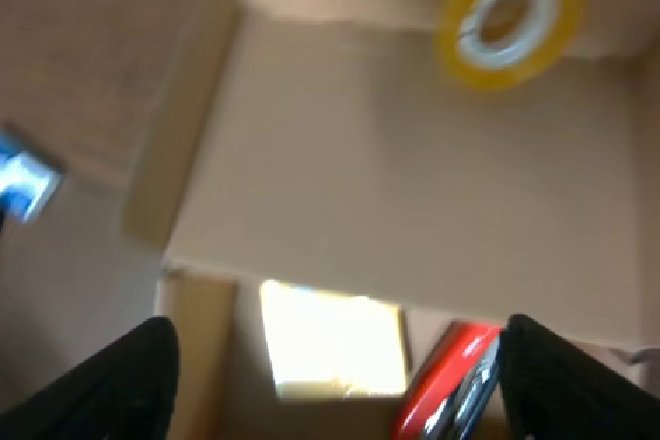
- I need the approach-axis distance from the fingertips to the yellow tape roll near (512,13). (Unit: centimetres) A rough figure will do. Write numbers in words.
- twelve centimetres
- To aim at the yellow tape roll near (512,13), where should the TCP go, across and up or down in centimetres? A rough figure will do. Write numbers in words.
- seven centimetres right and six centimetres up
